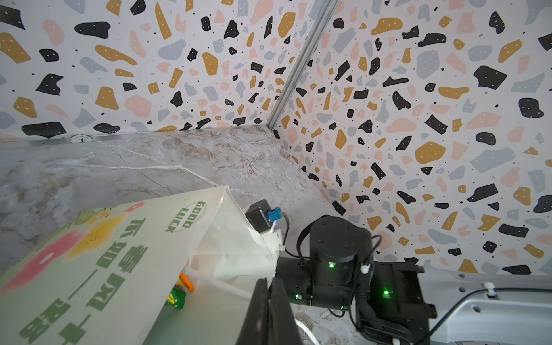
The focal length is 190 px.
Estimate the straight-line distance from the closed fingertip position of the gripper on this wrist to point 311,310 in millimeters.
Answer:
409

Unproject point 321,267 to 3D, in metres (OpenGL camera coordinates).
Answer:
(0.056, -0.091, -0.219)

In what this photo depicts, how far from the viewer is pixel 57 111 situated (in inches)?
15.43

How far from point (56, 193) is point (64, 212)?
4.3 centimetres

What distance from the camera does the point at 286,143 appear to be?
0.851 m

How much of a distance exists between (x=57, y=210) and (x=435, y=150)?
2.803 feet

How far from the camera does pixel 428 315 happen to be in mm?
203

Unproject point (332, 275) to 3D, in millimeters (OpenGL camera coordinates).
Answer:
(67, -98, -218)

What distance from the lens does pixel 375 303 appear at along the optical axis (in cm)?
23.1

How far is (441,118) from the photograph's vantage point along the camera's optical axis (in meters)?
0.513

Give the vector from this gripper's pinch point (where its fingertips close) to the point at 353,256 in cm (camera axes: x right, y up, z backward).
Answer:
(8.5, -2.2, -10.8)

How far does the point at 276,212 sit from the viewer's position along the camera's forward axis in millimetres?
254

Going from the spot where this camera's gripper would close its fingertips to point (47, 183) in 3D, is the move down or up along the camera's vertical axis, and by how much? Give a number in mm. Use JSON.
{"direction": "up", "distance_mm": 50}

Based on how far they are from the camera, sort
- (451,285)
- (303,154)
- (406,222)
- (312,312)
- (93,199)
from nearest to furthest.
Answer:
1. (451,285)
2. (93,199)
3. (312,312)
4. (406,222)
5. (303,154)

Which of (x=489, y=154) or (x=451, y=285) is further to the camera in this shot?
(x=489, y=154)

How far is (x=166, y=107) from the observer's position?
527 millimetres

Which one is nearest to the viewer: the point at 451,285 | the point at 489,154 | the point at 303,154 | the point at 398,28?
the point at 451,285

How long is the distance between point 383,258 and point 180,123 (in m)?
0.803

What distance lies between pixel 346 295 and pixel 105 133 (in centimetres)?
60.9

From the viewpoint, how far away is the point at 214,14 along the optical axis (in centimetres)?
44.0

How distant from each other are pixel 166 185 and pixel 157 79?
24.1cm

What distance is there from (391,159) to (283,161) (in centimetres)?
35.3

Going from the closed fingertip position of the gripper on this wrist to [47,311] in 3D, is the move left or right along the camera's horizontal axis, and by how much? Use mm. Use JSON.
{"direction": "left", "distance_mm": 155}

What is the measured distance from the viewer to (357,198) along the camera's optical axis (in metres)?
0.700

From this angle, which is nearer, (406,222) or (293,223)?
(293,223)

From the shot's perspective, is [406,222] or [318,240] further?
[406,222]

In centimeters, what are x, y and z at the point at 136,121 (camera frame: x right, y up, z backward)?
(-35.5, 14.9, -50.4)
